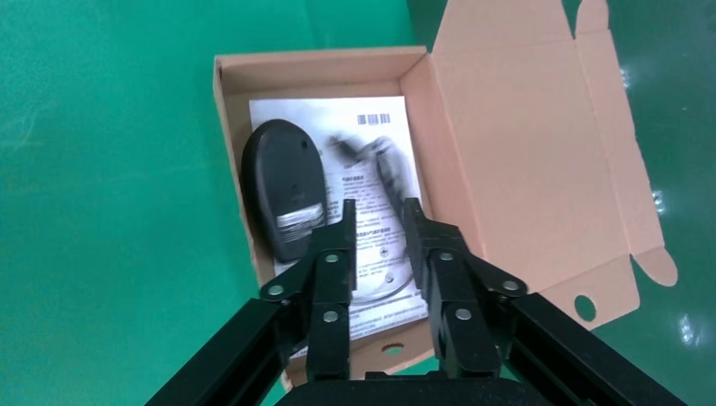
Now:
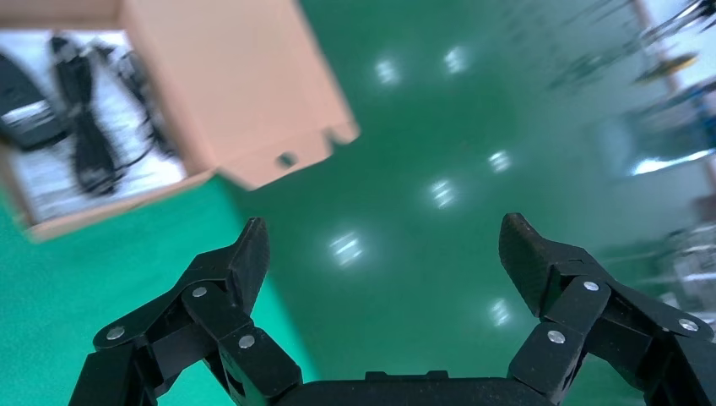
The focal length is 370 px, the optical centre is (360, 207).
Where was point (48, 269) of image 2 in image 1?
out of view
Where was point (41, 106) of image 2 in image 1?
[317, 210]
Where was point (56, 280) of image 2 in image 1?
out of view
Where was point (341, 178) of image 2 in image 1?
hidden
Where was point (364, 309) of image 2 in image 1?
out of view
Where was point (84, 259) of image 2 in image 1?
out of view
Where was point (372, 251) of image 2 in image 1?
out of view
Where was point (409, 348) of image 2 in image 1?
out of view
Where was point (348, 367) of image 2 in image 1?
out of view
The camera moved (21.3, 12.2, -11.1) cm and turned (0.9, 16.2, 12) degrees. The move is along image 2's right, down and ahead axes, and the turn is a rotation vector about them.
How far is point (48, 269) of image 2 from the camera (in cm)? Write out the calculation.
In image 1: out of view, so can't triangulate
Estimated depth ≈ 36.3 cm
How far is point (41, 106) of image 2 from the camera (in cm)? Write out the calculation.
In image 1: (317, 210)
Lens distortion: small
Corrected for the turn = (317, 210) rotated by (-0.9, -16.2, -12) degrees = (207, 237)
Disparity in x = 207 − 41 = 166 px
Pixels from centre = 207 − 360 = -153 px
Depth = (focal length × move right − pixels from centre × move ahead) / disparity = (370 × 21.3 − (-153) × (-11.1)) / 166 = (7881 − 1698.3) / 166 = 6182.7 / 166 = 37.2 cm
